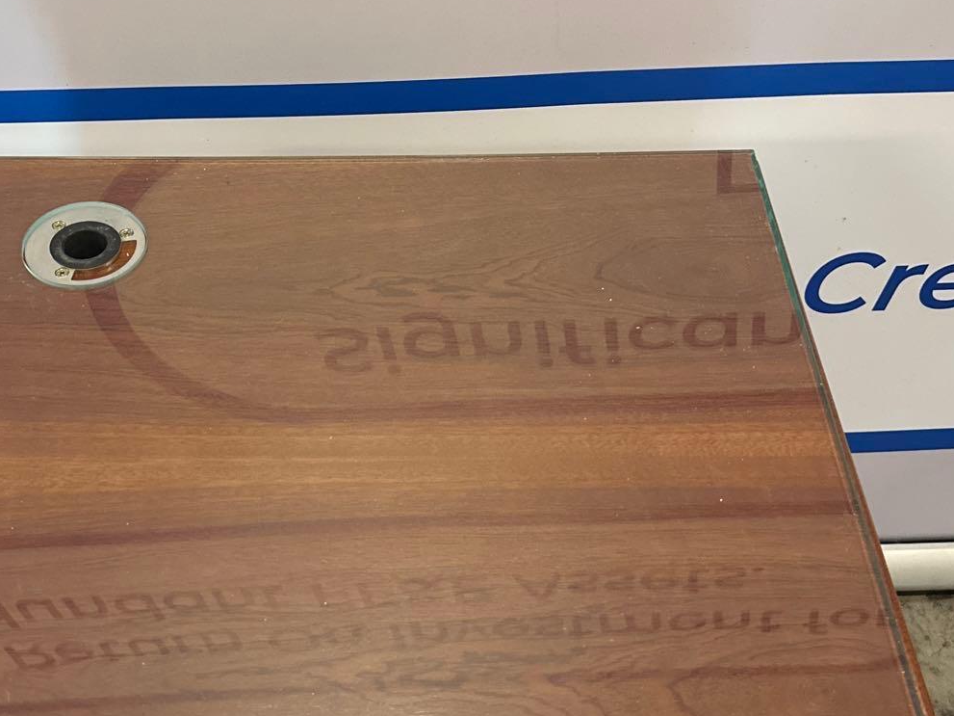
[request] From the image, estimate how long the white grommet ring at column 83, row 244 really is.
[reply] approximately 2.9in
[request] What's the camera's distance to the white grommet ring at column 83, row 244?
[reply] approximately 34.5in
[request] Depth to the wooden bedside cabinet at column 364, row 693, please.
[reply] approximately 27.5in
